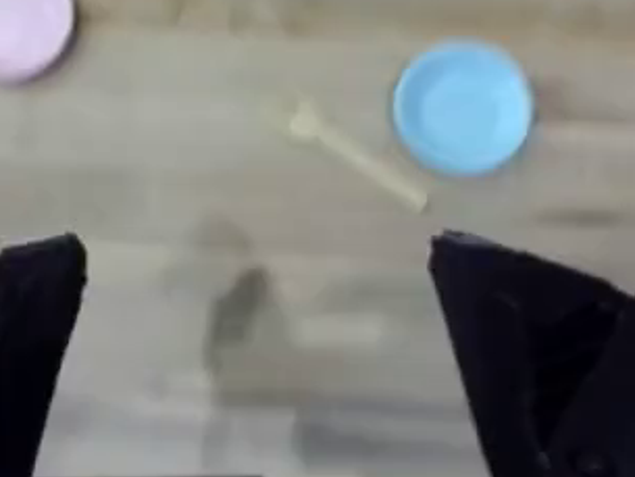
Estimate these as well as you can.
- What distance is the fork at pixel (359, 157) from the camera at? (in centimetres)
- The camera is 45.6 cm from the fork at pixel (359, 157).
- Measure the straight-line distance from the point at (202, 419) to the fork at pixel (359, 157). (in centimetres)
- About 17.8 cm.
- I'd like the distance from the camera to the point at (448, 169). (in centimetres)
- Estimated at 44.8 cm.
